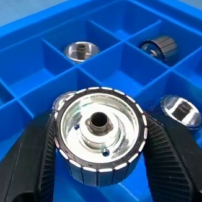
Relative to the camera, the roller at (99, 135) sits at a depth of 3.4in.
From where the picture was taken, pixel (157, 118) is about 3.3in away.
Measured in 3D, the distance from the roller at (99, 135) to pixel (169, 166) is 1.0in.
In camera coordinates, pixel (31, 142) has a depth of 2.8in.
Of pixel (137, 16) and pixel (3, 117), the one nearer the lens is pixel (3, 117).
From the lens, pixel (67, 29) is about 8.9in away.
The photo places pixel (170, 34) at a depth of 9.8in.
